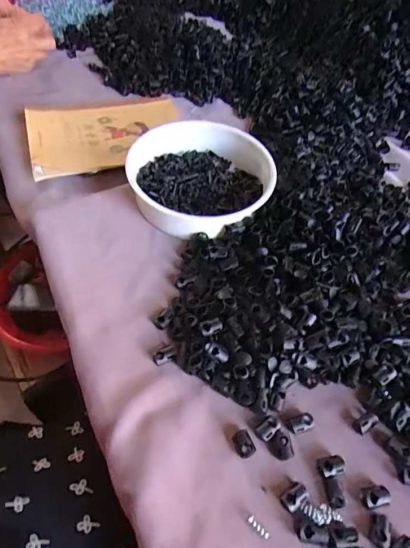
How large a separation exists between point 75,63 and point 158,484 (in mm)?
626

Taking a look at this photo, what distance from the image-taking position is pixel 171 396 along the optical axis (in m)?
0.307

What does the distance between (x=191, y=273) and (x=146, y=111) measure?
29.6 centimetres

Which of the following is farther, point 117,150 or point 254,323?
point 117,150

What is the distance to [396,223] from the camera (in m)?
0.397

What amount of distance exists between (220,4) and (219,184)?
0.505m

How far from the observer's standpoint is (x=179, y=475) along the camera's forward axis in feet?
0.905

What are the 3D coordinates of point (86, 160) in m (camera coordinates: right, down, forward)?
(-0.149, -0.142, 0.472)

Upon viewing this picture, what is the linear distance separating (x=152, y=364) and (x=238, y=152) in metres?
0.282

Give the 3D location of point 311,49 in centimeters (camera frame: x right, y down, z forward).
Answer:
(17.5, -36.8, 61.5)

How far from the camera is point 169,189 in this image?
1.382 ft

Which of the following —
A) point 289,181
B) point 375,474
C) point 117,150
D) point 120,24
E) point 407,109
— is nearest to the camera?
point 375,474

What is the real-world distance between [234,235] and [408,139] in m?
0.338

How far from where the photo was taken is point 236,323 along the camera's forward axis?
0.328 meters

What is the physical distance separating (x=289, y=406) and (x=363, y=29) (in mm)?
602

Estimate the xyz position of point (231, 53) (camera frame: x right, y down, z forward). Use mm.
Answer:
(43, -354, 601)

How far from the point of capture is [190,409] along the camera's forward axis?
0.303 m

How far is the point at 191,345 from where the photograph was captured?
32.2 centimetres

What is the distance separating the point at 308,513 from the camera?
266 mm

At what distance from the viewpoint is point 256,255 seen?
1.217 ft

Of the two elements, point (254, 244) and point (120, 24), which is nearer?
point (254, 244)

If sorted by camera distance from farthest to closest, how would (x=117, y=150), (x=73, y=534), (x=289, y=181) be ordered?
(x=117, y=150) > (x=289, y=181) > (x=73, y=534)

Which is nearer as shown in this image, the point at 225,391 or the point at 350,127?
the point at 225,391
